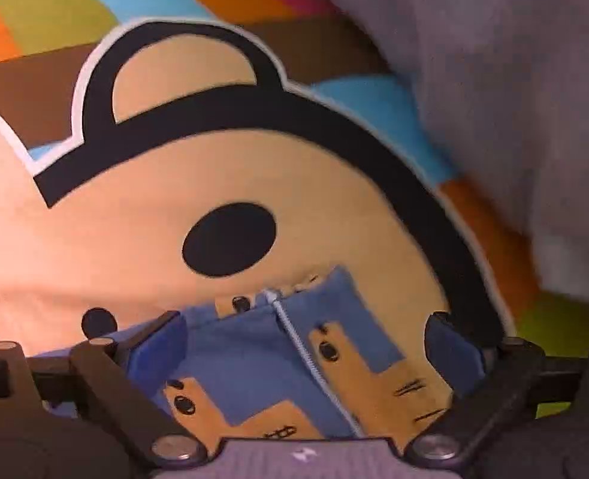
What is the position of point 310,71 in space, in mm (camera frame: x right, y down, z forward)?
(9, -98, 246)

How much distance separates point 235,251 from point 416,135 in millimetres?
133

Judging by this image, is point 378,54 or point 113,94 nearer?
point 113,94

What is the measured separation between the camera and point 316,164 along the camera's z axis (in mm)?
218

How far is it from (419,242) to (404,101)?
0.319 ft

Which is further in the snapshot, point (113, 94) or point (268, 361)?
point (113, 94)

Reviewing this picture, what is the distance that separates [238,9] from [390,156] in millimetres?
135

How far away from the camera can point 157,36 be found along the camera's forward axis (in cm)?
22.5

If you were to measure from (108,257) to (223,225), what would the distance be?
5.1cm

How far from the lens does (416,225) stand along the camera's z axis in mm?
221

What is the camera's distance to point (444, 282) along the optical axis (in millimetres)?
211

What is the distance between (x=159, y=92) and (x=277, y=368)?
0.145 meters

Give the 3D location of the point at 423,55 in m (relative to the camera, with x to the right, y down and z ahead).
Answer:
(0.070, -0.099, 0.220)

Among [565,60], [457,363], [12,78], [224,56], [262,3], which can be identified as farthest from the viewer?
[262,3]

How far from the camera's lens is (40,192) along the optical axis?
16.6 cm

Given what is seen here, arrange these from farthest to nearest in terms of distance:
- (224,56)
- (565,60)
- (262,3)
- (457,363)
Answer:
(262,3)
(224,56)
(565,60)
(457,363)

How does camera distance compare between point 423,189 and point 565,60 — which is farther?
point 423,189

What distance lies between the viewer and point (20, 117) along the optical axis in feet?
0.578

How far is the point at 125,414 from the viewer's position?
0.227ft

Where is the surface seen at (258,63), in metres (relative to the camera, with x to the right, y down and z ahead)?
(-0.021, -0.099, 0.237)

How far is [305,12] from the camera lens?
27.2 cm

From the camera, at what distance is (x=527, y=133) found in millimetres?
186

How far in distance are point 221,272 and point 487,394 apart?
0.125 metres
